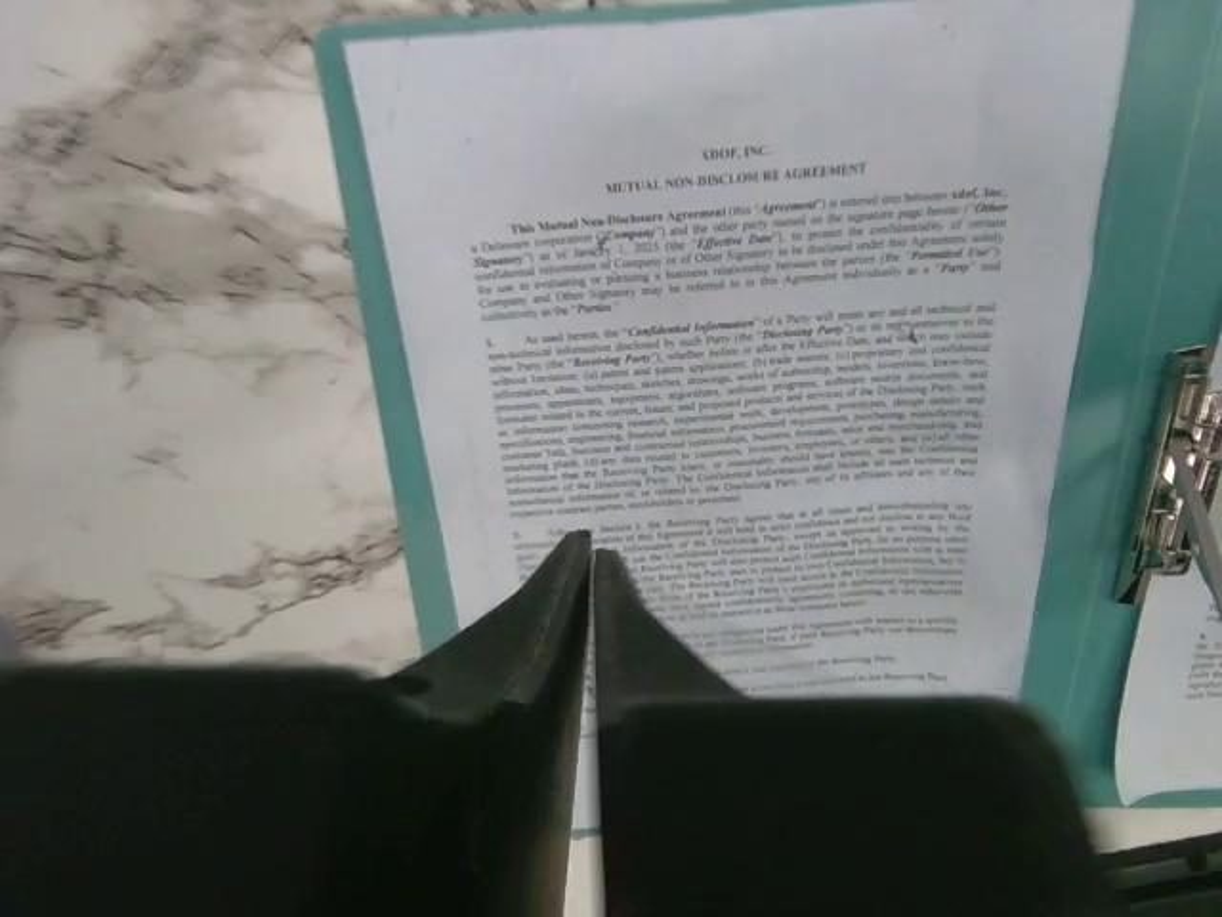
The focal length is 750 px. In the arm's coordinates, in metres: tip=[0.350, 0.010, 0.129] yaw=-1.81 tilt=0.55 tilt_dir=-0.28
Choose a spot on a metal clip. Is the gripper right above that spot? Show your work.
Metal clip: at (1173, 533)
Where the gripper would land: (588, 421)
Offset right in the image ≈ 0.211 m
Offset up in the image ≈ -0.043 m
Image right, in the arm's axes = (cos(yaw), sin(yaw)) = (cos(-1.81), sin(-1.81)) = (-0.237, -0.972)
Image up, in the arm's axes = (-sin(yaw), cos(yaw)) = (0.972, -0.237)
Move = offset right × image right + offset up × image up = 0.211 × (-0.237, -0.972) + (-0.043) × (0.972, -0.237) = (-0.092, -0.195) m
Goal = tip + move = (0.350, 0.010) + (-0.092, -0.195) = (0.258, -0.185) m
Length of the move = √((-0.092)² + (-0.195)²) = 0.216 m
Lined up (within 0.02 m)? 0.216 ≥ 0.02, so no
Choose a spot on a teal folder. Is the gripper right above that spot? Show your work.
Teal folder: at (1156, 281)
Where the gripper would land: (588, 421)
Offset right in the image ≈ 0.183 m
Offset up in the image ≈ 0.046 m
Image right, in the arm's axes = (cos(yaw), sin(yaw)) = (cos(-1.81), sin(-1.81)) = (-0.237, -0.972)
Image up, in the arm's axes = (-sin(yaw), cos(yaw)) = (0.972, -0.237)
Move = offset right × image right + offset up × image up = 0.183 × (-0.237, -0.972) + 0.046 × (0.972, -0.237) = (0.001, -0.189) m
Goal = tip + move = (0.350, 0.010) + (0.001, -0.189) = (0.351, -0.179) m
Length of the move = √(0.001² + (-0.189)²) = 0.189 m
Lined up (within 0.02 m)? 0.189 ≥ 0.02, so no
